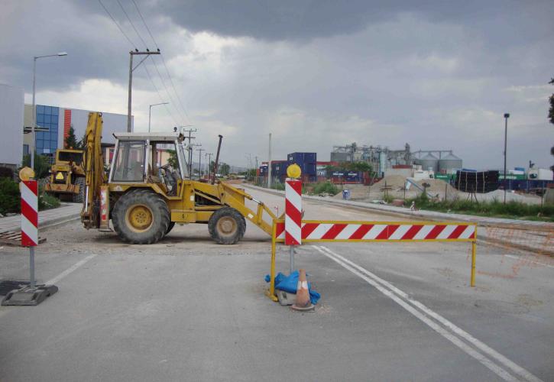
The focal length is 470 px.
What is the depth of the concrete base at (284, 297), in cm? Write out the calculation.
Edge pixels: (275, 294), (295, 294)
Actual span ≈ 27.2 cm
Span in the image = 295 − 275 = 20 px
Distance from the camera = focal length × actual span ÷ span in the image = 470 × 27.2 ÷ 20 = 639.2 cm
